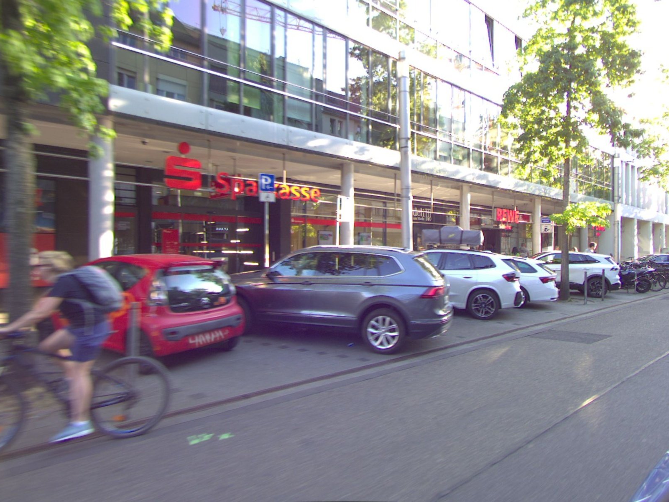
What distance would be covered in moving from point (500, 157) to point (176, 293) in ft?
52.2

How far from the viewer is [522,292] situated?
31.9 ft

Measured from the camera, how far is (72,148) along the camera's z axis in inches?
423

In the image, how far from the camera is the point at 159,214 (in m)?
13.4

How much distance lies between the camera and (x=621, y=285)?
14.3 meters

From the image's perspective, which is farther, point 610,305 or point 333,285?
point 610,305

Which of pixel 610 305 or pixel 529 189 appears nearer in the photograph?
pixel 610 305

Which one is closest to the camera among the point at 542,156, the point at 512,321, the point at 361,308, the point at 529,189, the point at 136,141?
the point at 361,308

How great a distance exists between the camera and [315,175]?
1461 cm

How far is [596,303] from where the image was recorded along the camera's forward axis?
12.6 meters

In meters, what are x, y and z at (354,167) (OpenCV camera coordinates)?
(0.66, -2.64, 13.64)

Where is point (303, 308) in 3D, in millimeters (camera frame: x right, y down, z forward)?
(-521, 943, 7062)

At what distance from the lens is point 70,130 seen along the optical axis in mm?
9132

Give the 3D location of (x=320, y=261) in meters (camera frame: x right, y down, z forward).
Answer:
(-0.24, 0.17, 7.10)

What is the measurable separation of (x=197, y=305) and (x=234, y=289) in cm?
83

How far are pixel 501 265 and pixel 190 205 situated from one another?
33.5 feet

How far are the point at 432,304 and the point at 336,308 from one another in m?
1.56

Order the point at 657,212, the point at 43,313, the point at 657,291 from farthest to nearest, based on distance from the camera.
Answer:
the point at 657,212 → the point at 657,291 → the point at 43,313

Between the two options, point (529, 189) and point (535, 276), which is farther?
point (529, 189)

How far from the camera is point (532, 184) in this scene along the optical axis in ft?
63.3

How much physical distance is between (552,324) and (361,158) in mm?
6805

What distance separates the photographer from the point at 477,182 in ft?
54.3

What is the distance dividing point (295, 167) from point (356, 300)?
24.3 ft
